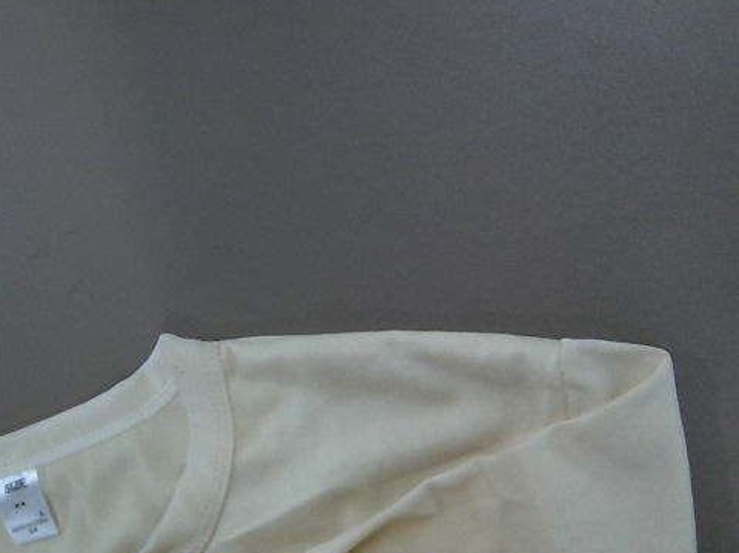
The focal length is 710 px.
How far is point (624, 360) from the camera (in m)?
0.217
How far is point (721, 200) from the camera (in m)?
0.212
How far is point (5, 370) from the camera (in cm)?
26.9
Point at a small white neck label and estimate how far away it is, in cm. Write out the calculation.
Position in the image: (25, 512)
Opposite edges: (11, 476), (36, 540)
Size in the image = √((36 − 11)² + (540 − 476)²) = 69 px
Physical size ≈ 2.6 cm
Distance from the camera = focal length × physical size ÷ size in the image = 710 × 2.6 ÷ 69 = 26.8 cm
